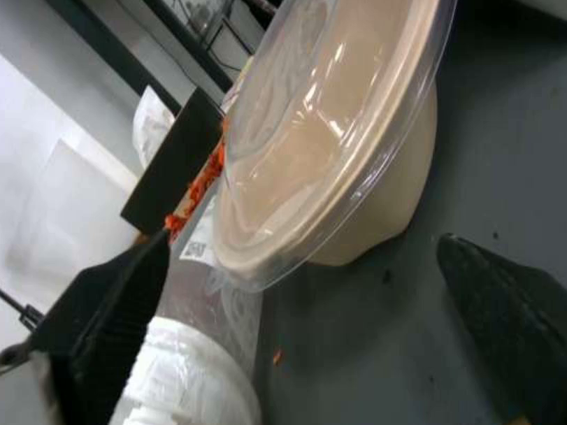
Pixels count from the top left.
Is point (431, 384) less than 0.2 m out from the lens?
Yes.
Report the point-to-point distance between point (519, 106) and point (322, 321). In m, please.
Roughly 0.123 m.
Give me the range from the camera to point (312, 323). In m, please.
Roughly 0.199 m.
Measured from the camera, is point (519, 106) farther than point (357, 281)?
No.
